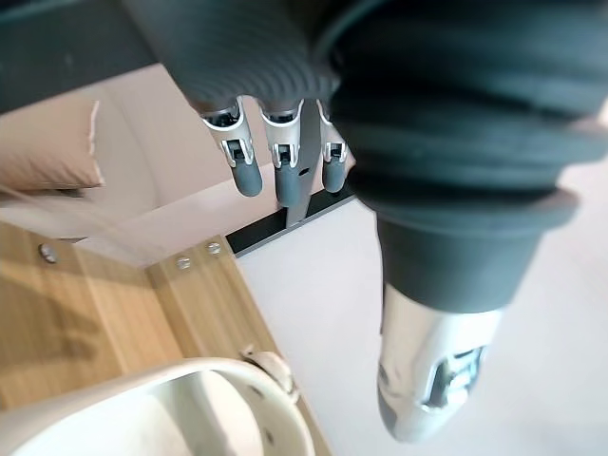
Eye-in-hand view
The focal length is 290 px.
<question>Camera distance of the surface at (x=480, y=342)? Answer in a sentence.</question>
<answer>The surface at (x=480, y=342) is at a depth of 6.4 centimeters.</answer>
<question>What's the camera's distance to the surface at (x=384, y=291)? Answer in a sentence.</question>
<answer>The estimated depth of the surface at (x=384, y=291) from the camera is 7.4 centimeters.</answer>
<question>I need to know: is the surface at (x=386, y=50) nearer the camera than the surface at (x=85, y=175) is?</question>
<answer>yes</answer>
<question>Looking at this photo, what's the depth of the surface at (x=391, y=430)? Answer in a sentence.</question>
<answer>In this image, the depth of the surface at (x=391, y=430) is roughly 9.9 centimeters.</answer>
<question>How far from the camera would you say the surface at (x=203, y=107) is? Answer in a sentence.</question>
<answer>The camera depth at the surface at (x=203, y=107) is 9.4 centimeters.</answer>
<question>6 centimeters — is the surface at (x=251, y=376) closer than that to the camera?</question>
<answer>no</answer>
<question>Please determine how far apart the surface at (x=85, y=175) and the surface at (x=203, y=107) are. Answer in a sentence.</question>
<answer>The distance separating the surface at (x=85, y=175) and the surface at (x=203, y=107) is roughly 74.1 centimeters.</answer>
